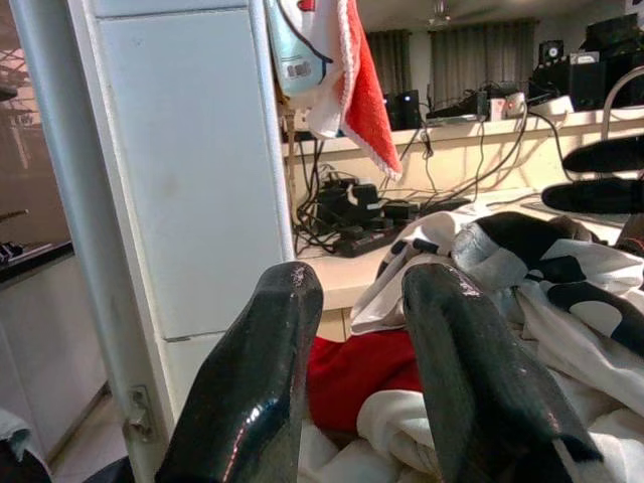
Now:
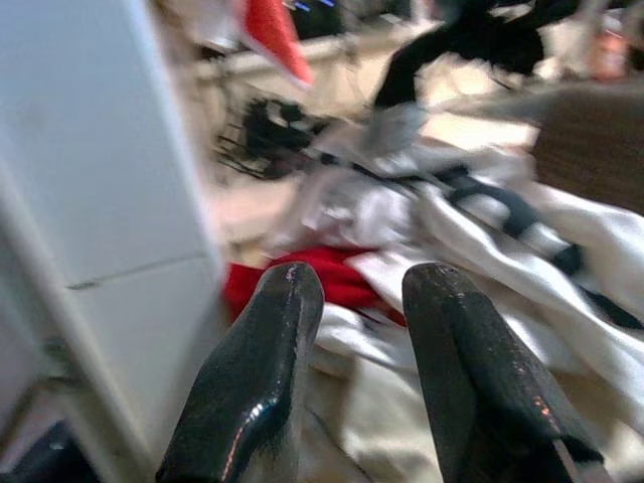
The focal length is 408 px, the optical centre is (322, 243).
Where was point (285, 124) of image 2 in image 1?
[357, 203]
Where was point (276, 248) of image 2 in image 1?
[360, 325]
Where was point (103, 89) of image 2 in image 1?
[229, 164]
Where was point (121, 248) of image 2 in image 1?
[217, 307]
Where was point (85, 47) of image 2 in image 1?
[222, 129]
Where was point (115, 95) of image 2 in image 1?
[238, 169]
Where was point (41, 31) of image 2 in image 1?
[191, 115]
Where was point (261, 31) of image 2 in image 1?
[360, 122]
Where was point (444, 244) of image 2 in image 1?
[543, 344]
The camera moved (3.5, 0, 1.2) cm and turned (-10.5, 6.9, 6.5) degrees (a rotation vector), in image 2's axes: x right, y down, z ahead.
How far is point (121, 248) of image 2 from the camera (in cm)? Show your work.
Same point in image 1: (217, 307)
Lens distortion: small
Without the rotation = (217, 307) rotated by (10.5, -6.9, -6.5) degrees = (169, 247)
Disparity in x = 169 - 121 = 48 px
Pixels from centre = 169 - 322 = -153 px
Depth = (focal length · move right - pixels from centre · move ahead) / disparity = (408 · 3.5 - (-153) · 1.2) / 48 = (1428 - (-183.6)) / 48 = 1611.6 / 48 = 33.6 cm
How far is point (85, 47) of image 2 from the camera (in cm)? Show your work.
Same point in image 1: (222, 129)
Lens distortion: small
Without the rotation = (222, 129) rotated by (10.5, -6.9, -6.5) degrees = (140, 53)
Disparity in x = 140 - 85 = 55 px
Pixels from centre = 140 - 322 = -182 px
Depth = (focal length · move right - pixels from centre · move ahead) / disparity = (408 · 3.5 - (-182) · 1.2) / 55 = (1428 - (-218.4)) / 55 = 1646.4 / 55 = 29.9 cm
